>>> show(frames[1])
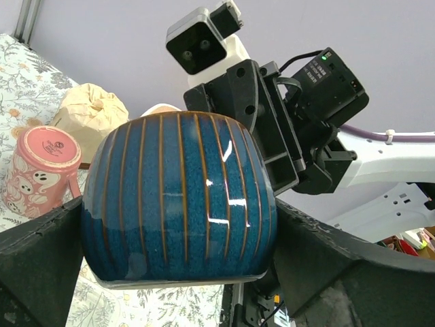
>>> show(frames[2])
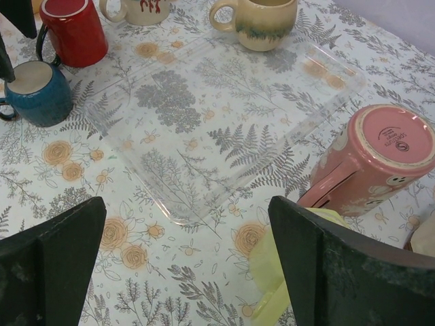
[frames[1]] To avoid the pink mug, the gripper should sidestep right.
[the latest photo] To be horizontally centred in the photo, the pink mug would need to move left.
